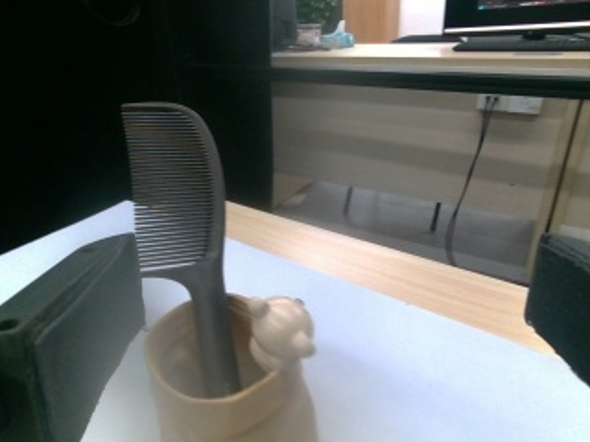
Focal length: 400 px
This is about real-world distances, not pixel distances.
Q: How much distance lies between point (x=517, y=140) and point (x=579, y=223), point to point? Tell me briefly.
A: The distance is about 324 mm.
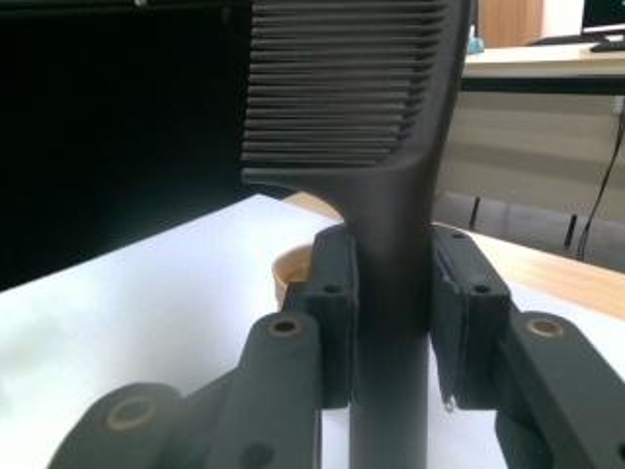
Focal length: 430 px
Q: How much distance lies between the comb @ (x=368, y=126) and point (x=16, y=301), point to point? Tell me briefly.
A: The distance is about 530 mm.
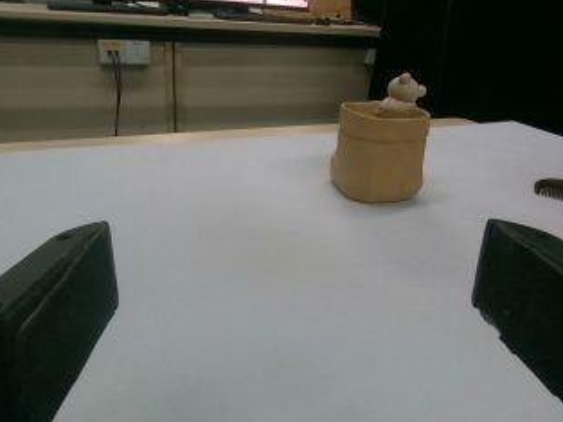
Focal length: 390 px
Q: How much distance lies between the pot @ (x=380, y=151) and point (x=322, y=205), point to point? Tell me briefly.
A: The distance is about 67 mm.
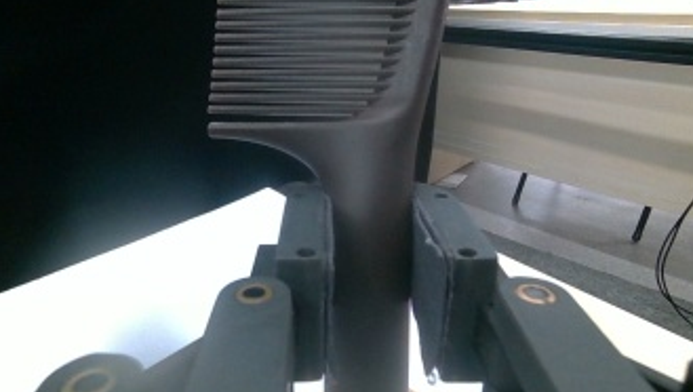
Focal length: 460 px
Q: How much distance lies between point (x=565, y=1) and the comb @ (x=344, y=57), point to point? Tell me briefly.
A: The distance is about 1616 mm.
